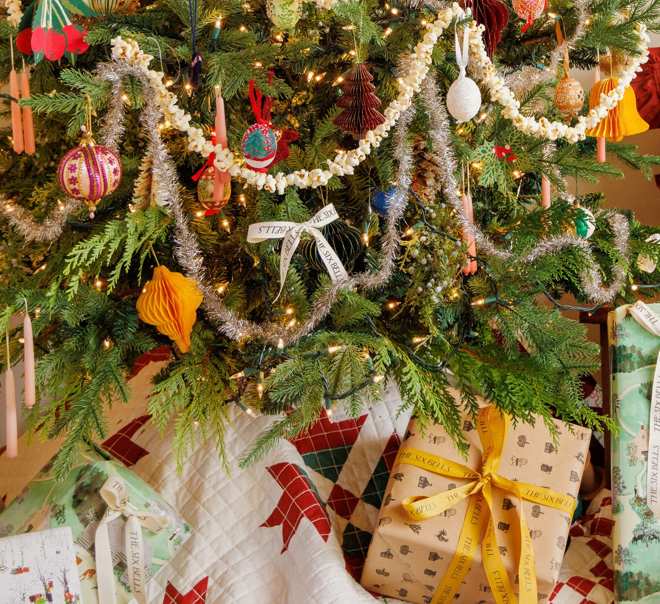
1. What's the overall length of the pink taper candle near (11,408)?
About 14.7 cm
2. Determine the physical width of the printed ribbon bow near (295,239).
About 11.2 cm
